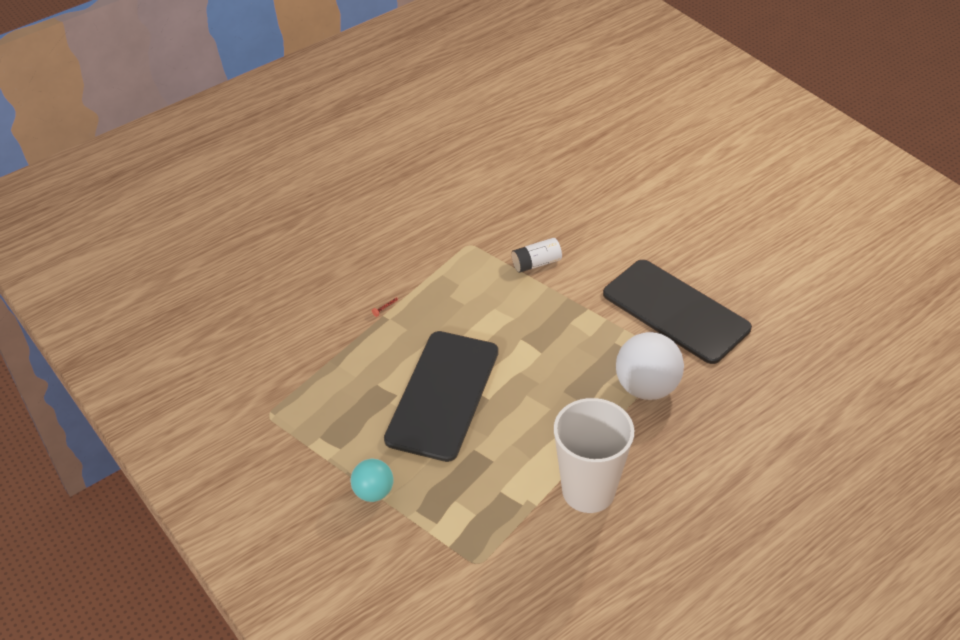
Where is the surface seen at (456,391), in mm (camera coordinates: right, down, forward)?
(-24, 72, 1199)

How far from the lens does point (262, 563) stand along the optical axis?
1.08m

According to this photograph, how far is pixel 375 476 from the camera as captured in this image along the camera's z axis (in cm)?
109.5

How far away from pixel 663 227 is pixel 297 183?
43.7cm

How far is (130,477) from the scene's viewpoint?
3.783 feet

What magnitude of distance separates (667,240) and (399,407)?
1.250 ft

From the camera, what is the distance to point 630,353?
3.816 ft

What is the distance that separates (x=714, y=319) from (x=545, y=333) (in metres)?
0.18

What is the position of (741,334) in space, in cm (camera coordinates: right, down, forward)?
(27.2, 1.5, 124.6)

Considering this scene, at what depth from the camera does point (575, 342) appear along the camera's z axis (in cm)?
125.2

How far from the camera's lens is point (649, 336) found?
1.17m

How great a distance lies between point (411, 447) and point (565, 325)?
227 millimetres

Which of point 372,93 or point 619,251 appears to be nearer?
point 619,251

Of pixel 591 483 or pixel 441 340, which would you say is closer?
pixel 591 483

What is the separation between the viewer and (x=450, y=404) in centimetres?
118.8

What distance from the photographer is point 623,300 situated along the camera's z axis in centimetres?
128.2

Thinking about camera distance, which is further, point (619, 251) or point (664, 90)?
point (664, 90)
